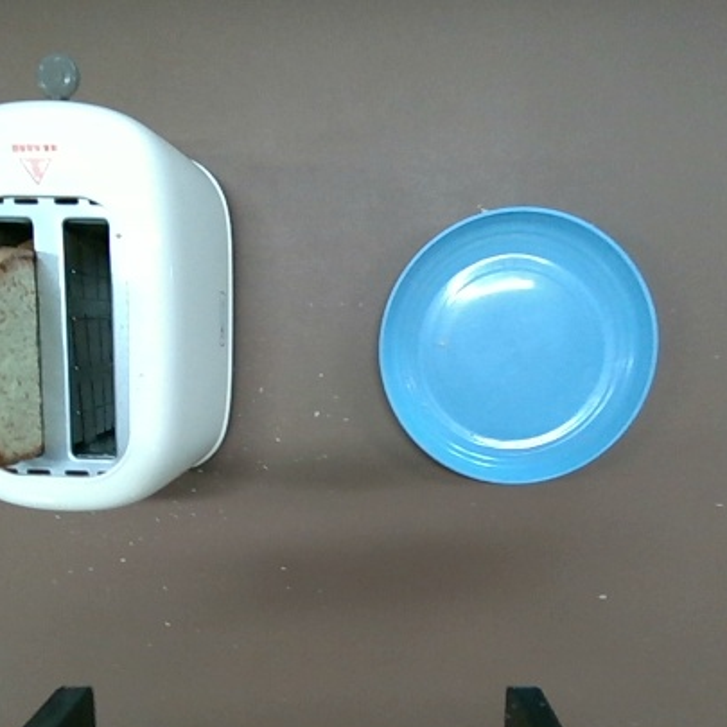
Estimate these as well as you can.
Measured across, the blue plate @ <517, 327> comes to 198 mm.
